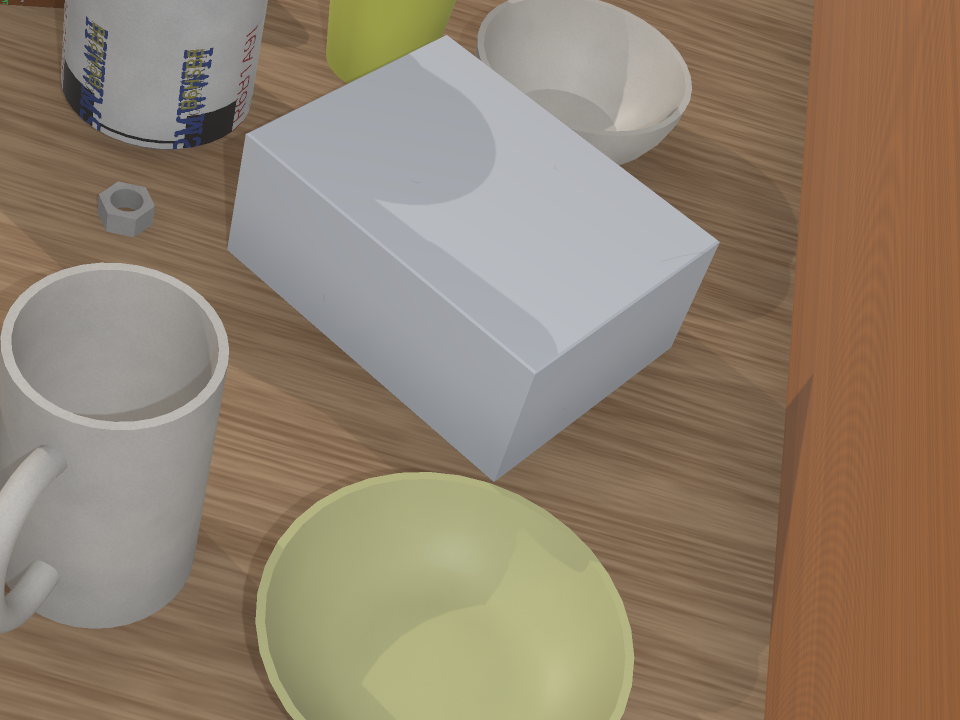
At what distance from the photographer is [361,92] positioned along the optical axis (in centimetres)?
64.9

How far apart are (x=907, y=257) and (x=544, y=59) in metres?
0.260

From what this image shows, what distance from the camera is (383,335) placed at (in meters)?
0.619

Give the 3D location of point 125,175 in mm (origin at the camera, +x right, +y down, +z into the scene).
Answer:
(-145, -76, 679)

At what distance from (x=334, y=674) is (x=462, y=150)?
0.212m

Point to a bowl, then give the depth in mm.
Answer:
(590, 70), 776 mm

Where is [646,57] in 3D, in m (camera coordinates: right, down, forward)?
(0.077, -0.140, 0.764)

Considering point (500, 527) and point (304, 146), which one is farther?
point (304, 146)

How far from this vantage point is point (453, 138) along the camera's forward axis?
0.643 meters

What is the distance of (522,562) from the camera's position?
1.886ft

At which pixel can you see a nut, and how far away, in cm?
[127,200], 66.4 cm

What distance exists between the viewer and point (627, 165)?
75.7 cm

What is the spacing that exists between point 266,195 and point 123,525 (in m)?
0.174

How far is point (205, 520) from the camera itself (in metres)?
0.575

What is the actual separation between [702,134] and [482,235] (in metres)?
0.213

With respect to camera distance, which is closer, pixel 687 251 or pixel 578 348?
pixel 578 348

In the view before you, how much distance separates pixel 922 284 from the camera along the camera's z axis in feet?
1.764

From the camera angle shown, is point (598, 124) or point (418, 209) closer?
point (418, 209)

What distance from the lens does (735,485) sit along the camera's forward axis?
0.642m
